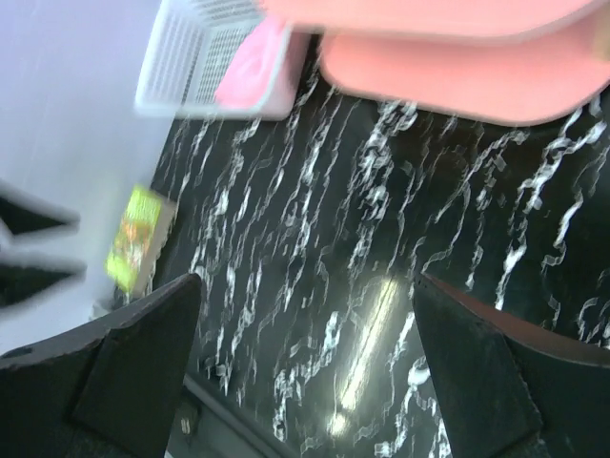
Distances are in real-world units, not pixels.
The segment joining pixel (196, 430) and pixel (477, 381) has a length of 66.6 centimetres.
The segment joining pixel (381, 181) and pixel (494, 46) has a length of 21.2 centimetres.
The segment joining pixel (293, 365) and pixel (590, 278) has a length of 39.2 centimetres.
